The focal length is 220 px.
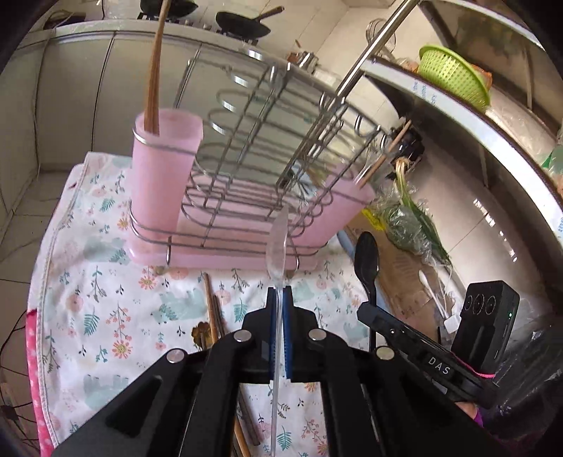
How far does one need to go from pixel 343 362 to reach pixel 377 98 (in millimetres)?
1140

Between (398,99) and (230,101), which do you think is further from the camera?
(230,101)

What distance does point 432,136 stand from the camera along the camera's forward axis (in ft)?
2.015

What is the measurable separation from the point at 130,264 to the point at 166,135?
0.161 m

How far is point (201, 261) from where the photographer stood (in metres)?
0.239

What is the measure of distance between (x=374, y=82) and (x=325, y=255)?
1.780ft

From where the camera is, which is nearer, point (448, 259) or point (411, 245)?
point (411, 245)

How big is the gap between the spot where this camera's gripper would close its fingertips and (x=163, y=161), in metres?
0.130

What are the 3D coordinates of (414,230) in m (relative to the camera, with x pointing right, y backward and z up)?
(0.355, -0.494, 0.025)

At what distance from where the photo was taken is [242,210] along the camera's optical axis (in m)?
0.312

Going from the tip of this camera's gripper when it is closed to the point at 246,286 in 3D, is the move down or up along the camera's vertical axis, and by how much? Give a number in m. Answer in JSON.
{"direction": "down", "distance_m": 0.027}

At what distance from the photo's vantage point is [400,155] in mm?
582

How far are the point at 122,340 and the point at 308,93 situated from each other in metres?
1.176

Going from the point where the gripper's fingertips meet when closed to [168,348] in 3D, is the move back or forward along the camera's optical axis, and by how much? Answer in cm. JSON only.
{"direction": "forward", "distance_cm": 5.4}

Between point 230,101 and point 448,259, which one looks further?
point 230,101

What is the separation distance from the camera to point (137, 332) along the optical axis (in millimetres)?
174

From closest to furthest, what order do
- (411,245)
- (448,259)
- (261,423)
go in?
1. (261,423)
2. (411,245)
3. (448,259)

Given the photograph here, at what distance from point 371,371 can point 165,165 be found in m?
0.182

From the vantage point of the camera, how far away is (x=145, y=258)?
205 mm

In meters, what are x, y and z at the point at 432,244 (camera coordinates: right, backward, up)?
(0.461, -0.538, -0.015)

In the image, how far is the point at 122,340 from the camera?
0.160 metres

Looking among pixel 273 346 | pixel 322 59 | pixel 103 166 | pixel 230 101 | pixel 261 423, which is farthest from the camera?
pixel 322 59

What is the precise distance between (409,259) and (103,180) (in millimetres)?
719

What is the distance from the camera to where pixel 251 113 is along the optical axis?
0.926 meters

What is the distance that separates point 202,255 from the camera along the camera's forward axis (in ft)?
0.784

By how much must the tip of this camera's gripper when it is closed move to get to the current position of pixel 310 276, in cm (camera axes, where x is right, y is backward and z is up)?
(5.2, -22.6, -2.7)

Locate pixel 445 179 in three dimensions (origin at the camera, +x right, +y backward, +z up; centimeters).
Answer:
(60.3, -59.6, 21.9)
